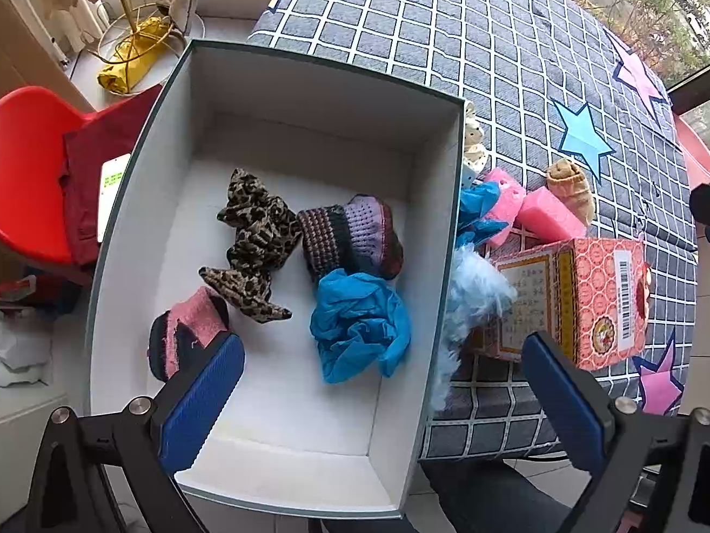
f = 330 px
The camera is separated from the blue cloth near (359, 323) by 21.4 centimetres.
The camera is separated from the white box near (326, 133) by 28.2 centimetres.
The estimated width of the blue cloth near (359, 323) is 6.7 centimetres.
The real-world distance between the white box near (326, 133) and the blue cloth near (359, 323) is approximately 16.8 centimetres.
